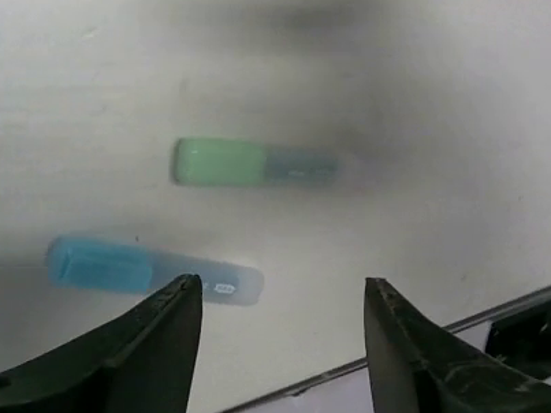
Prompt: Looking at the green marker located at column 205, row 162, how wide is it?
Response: about 21 mm

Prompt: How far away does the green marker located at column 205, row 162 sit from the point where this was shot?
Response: about 261 mm

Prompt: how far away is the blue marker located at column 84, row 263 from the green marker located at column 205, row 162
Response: about 73 mm

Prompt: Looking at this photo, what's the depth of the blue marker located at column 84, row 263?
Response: about 243 mm

